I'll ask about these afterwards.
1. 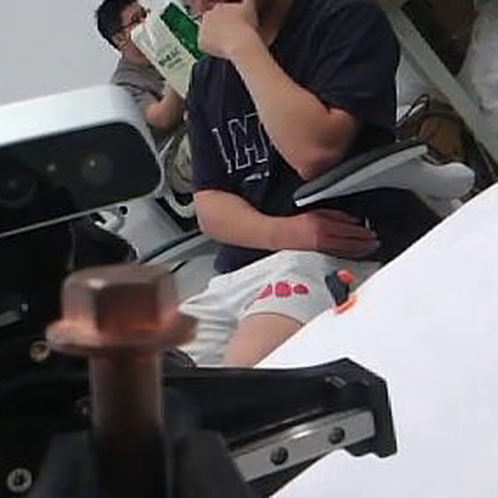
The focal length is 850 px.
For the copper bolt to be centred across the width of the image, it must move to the right.
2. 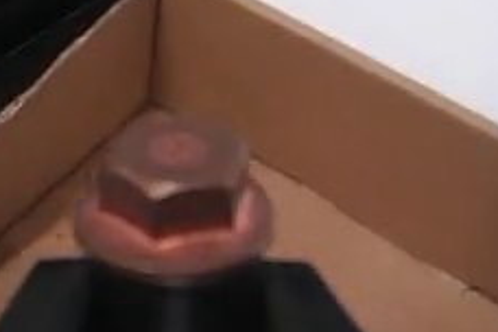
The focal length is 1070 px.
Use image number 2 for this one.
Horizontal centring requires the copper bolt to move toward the right.
